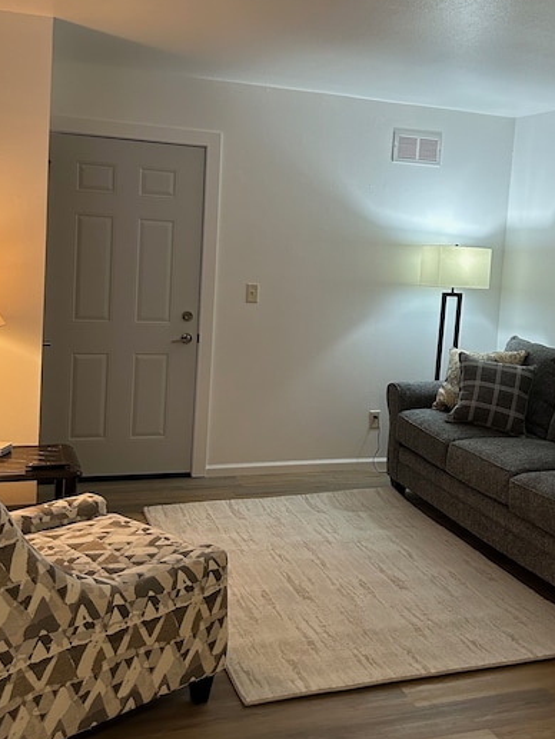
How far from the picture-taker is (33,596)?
2.31 meters

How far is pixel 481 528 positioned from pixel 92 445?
2.31 meters

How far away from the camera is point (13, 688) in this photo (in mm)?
2312

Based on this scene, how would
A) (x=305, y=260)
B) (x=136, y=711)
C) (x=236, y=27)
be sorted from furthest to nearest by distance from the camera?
1. (x=305, y=260)
2. (x=236, y=27)
3. (x=136, y=711)

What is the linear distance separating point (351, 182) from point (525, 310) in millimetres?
1437

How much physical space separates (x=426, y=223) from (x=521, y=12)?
2.43 meters

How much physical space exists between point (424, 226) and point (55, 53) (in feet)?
8.11

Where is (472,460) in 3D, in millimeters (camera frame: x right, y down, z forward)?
(965, 451, 4238)

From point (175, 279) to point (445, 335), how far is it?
1.87 m

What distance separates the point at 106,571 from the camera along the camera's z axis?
2.67 metres

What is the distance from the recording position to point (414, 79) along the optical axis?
458 cm

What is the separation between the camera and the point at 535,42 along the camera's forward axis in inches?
141

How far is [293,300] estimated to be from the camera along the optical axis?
17.6ft

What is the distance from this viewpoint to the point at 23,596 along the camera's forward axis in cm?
229

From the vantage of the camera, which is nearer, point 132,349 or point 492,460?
point 492,460

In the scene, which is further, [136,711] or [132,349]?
[132,349]

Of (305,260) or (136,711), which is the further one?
(305,260)

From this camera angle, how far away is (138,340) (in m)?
5.14

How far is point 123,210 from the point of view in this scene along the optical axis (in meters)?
5.01

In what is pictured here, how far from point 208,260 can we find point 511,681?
3.00m

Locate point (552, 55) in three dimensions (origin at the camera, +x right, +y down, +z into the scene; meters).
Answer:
(1.25, -1.43, 3.78)

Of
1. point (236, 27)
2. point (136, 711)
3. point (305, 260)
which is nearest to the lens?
point (136, 711)

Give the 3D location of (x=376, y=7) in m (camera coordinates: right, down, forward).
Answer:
(0.38, -1.40, 3.23)
